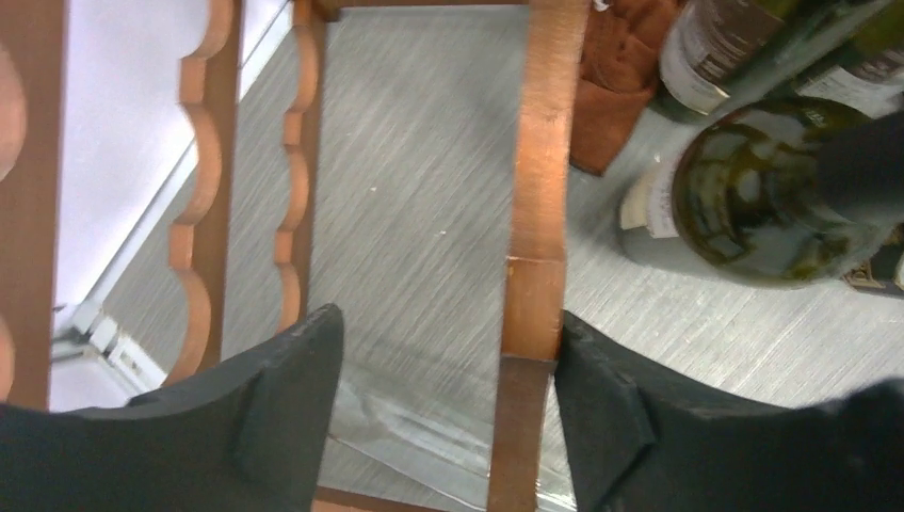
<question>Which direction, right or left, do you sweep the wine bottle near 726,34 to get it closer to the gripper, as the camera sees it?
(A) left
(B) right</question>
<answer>A</answer>
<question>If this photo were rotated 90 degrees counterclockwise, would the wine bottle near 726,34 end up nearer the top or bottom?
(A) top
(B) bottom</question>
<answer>A</answer>
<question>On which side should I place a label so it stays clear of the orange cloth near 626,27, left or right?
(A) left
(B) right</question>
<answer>A</answer>
